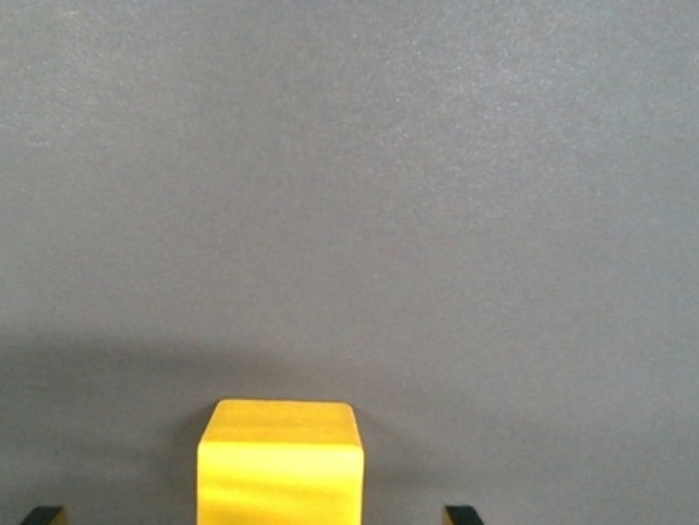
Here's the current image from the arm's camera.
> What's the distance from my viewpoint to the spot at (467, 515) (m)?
0.142 metres.
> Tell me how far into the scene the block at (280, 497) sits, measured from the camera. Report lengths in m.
0.187 metres.
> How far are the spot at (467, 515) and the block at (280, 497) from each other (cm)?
6.7 centimetres.
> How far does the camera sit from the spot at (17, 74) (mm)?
220 millimetres.
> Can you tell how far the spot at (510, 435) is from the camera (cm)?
24.5 centimetres.
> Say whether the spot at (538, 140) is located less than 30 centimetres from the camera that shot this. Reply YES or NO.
YES.
